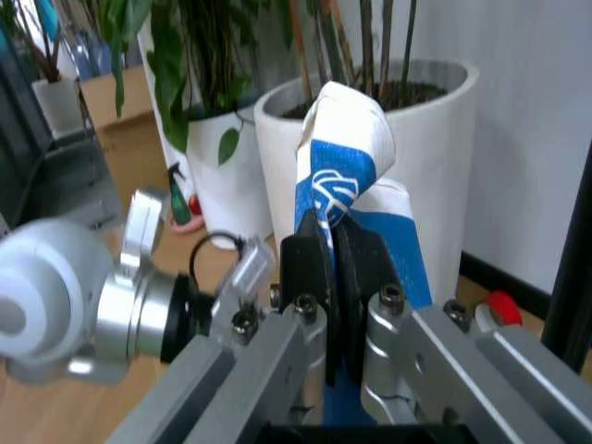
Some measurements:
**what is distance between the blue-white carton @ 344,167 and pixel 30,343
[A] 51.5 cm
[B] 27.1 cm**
[B] 27.1 cm

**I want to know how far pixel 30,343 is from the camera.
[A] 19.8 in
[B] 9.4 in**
[B] 9.4 in

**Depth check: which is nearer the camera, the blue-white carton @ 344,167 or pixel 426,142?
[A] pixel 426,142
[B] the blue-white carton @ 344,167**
[B] the blue-white carton @ 344,167

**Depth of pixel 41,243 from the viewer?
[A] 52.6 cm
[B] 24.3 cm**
[B] 24.3 cm

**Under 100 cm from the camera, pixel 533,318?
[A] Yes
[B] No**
[A] Yes

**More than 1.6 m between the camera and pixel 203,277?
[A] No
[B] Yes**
[A] No

